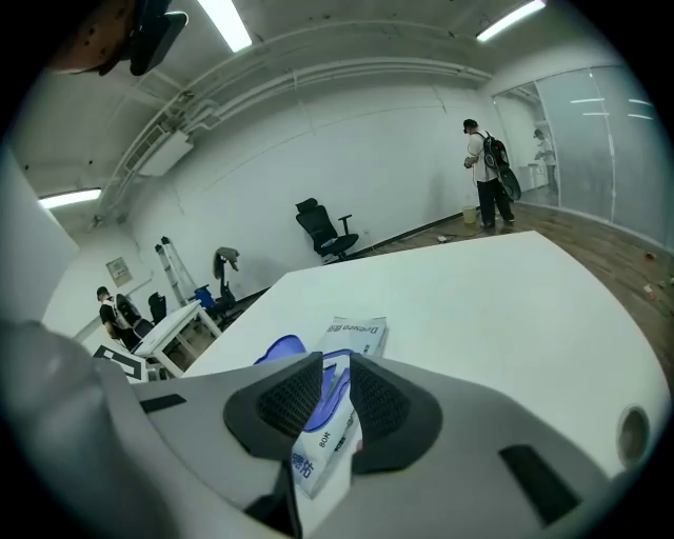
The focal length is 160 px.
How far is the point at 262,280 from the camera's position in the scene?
259.2 cm

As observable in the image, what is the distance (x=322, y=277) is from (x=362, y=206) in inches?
83.70

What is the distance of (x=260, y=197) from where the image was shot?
82.40 inches

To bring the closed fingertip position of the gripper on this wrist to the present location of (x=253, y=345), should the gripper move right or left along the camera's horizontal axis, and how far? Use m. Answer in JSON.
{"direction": "left", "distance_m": 0.188}

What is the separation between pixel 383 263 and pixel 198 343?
2.99m

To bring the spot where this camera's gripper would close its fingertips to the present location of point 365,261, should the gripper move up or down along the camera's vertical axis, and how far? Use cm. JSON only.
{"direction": "up", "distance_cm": 9.4}

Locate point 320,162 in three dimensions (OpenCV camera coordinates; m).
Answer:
(-0.232, -1.603, 2.005)

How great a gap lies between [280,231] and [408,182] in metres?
2.17

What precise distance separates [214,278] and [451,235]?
13.151 feet

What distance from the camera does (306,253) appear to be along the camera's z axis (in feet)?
8.24

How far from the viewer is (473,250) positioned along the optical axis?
33.6 centimetres

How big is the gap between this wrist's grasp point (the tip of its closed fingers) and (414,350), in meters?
0.16

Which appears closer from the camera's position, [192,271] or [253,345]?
[253,345]

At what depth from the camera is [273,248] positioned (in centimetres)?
241.5

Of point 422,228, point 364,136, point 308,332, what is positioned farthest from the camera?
point 422,228

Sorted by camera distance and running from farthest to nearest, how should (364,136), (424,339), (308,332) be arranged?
(364,136) → (308,332) → (424,339)

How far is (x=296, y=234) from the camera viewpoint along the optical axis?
2375 mm

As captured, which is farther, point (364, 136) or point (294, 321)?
point (364, 136)

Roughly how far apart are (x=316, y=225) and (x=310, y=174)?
0.78 metres

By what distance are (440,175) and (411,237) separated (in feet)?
4.09

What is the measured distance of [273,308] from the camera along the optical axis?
45.6 centimetres

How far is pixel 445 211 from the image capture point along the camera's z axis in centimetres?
247.0

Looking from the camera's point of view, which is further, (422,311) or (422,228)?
(422,228)

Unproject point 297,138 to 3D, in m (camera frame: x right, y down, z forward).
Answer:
(-0.559, -1.933, 1.823)

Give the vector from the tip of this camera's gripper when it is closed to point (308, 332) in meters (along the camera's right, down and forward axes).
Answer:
(-0.053, 0.068, 0.212)

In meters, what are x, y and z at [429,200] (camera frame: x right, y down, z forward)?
(1.589, -1.268, 2.370)

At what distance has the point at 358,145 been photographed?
1946mm
